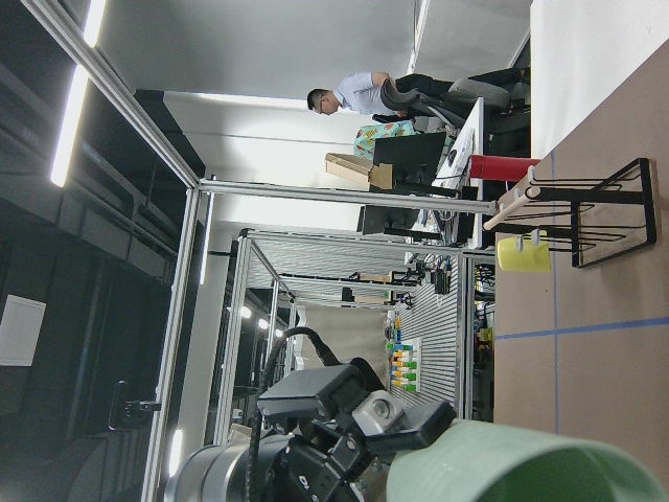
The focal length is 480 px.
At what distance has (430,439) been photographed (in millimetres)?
257

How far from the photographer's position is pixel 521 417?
1.149 metres

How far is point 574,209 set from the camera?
3.049ft

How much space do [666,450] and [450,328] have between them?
4.730 feet

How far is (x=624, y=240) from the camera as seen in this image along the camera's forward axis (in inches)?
30.00

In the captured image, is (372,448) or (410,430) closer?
(410,430)

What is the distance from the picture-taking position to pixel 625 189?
772 mm

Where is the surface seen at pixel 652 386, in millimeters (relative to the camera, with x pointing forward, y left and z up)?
(672, -445, -192)

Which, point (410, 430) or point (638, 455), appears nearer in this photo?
point (410, 430)

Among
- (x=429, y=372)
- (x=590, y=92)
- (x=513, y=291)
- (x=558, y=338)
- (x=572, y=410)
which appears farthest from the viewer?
(x=429, y=372)

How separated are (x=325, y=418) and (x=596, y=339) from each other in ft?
2.282

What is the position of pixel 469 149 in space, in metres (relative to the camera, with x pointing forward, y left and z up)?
(2.281, -0.639, 0.475)

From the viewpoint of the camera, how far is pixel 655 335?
0.672m

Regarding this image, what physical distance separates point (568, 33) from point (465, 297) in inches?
41.37

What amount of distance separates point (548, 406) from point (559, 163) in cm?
51.4

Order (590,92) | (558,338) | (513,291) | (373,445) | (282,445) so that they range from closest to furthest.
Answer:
(373,445), (282,445), (558,338), (590,92), (513,291)

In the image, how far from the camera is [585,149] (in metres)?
0.922

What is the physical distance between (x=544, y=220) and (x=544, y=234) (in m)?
0.274

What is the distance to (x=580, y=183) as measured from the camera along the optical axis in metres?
0.936

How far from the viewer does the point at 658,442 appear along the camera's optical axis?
0.652 meters

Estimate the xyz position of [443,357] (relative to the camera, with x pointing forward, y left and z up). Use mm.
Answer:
(2167, -489, -484)

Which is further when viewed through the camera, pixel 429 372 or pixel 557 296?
pixel 429 372

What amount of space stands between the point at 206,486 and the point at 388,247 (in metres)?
1.701
